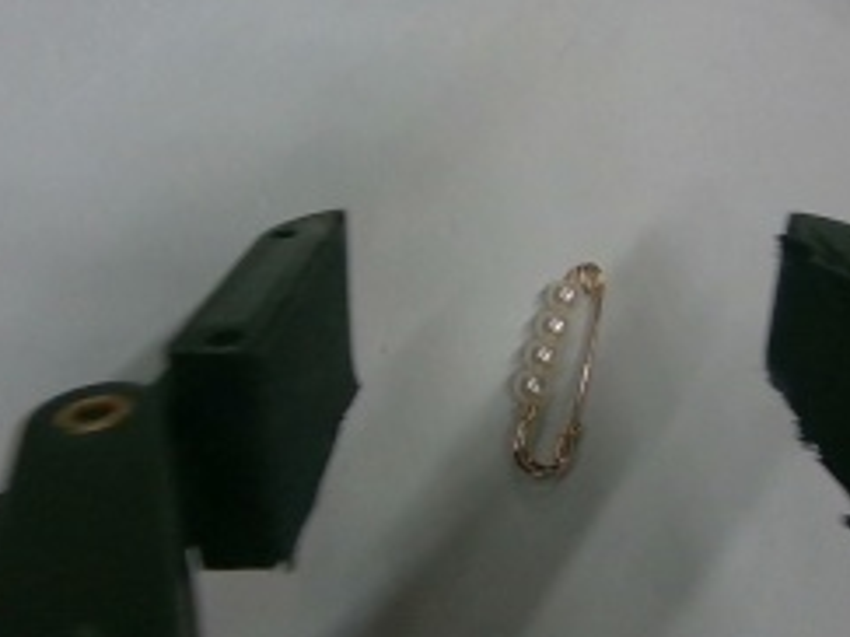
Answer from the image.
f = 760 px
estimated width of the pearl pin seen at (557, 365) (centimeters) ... 1.3
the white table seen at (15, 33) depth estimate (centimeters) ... 13.8
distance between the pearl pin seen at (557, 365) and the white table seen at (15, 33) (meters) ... 0.115
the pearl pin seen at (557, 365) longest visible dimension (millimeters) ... 36
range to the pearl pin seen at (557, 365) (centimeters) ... 13.0
